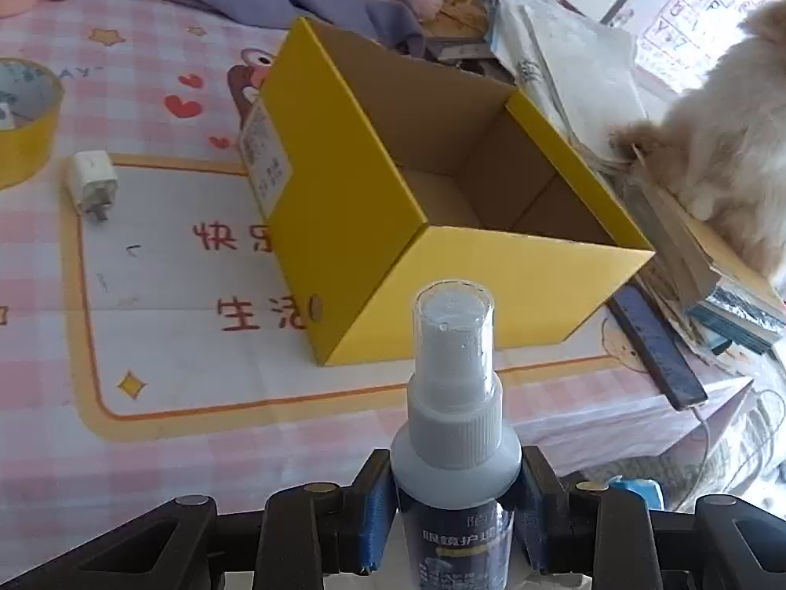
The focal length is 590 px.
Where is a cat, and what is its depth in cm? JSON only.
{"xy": [764, 124], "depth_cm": 55.0}
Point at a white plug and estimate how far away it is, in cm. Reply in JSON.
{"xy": [91, 183], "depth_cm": 28.2}
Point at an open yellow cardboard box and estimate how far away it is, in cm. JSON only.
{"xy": [380, 257], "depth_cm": 29.2}
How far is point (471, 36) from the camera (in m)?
0.76
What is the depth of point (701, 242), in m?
0.61
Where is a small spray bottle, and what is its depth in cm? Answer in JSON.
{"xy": [454, 406], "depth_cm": 11.3}
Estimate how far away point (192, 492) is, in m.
0.26
